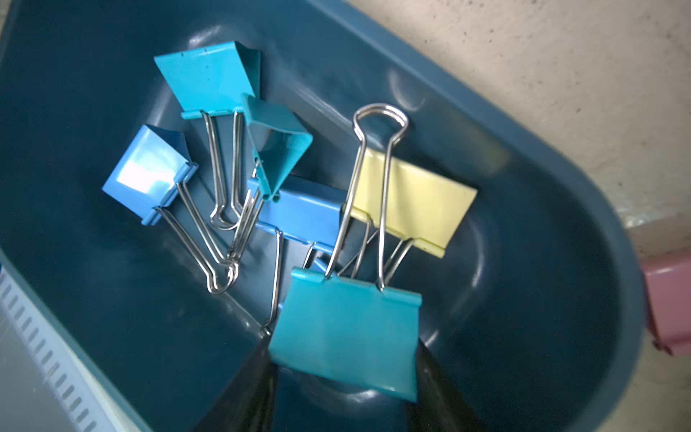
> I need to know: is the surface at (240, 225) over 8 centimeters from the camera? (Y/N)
Y.
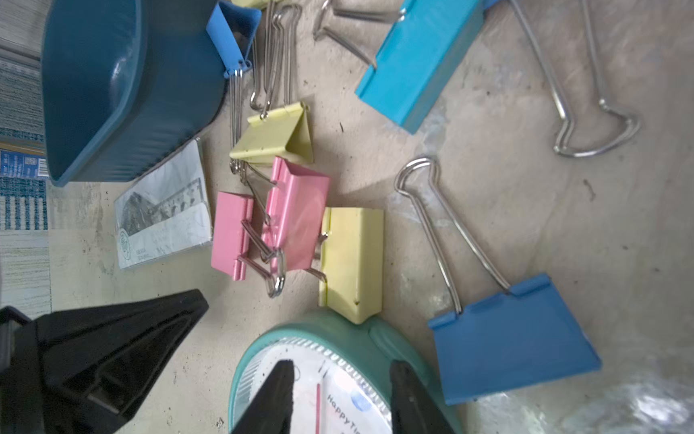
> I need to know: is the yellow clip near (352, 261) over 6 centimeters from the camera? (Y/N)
Y.
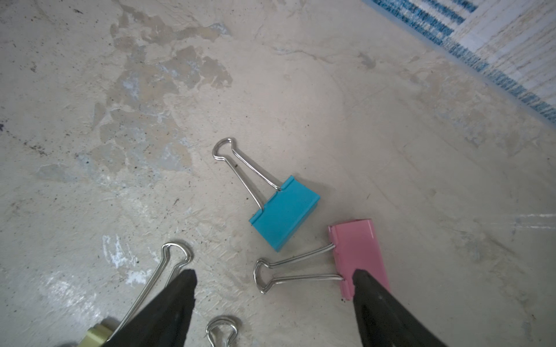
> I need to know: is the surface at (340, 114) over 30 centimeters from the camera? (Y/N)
N.
